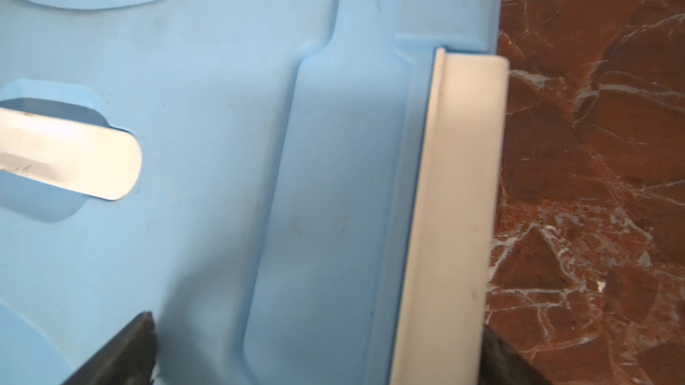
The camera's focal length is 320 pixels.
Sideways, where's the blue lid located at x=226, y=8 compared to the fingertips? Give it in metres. For the blue lid located at x=226, y=8: 0.025 metres to the left.
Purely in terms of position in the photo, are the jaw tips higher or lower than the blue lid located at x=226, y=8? The jaw tips are lower in the photo.
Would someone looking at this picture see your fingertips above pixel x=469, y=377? Yes.
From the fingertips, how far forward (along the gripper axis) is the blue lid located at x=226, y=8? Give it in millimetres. Around 59 millimetres to go.
